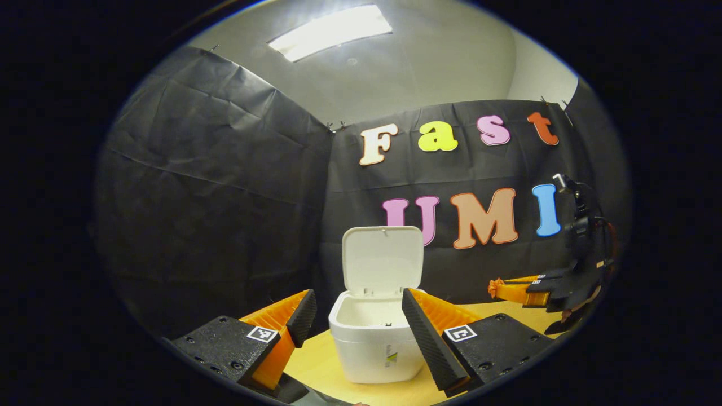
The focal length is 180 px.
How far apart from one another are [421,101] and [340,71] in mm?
1035

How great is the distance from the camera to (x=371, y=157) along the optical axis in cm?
110.0

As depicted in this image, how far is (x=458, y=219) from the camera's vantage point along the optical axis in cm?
77.6

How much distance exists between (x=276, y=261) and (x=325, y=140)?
3.139ft

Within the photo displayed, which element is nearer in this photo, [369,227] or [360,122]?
[369,227]

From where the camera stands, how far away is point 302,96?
74.93 inches

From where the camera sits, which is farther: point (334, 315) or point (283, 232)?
point (283, 232)

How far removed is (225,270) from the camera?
18.00 inches

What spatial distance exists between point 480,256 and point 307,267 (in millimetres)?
928

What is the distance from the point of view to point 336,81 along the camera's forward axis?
1.654m

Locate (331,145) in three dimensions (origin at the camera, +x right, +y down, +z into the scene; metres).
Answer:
(-0.217, -0.509, 1.277)

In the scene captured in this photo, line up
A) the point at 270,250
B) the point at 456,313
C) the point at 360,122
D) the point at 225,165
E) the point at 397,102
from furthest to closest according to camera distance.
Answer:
the point at 397,102 → the point at 360,122 → the point at 270,250 → the point at 225,165 → the point at 456,313

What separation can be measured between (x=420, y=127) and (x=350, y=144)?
50.8 cm

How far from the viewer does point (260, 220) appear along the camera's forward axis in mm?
652

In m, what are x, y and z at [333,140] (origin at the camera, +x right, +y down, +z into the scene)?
(-0.213, -0.569, 1.290)

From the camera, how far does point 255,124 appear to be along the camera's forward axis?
0.597m

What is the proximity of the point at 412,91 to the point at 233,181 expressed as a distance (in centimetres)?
217.5

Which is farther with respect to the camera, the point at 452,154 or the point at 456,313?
the point at 452,154

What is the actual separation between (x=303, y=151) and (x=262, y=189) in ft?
1.311

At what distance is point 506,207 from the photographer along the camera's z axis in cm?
64.6

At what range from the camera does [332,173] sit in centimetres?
121.4

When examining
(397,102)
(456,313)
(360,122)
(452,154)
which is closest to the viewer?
(456,313)

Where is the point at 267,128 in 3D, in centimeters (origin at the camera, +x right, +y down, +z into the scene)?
(-42.8, -39.5, 66.9)
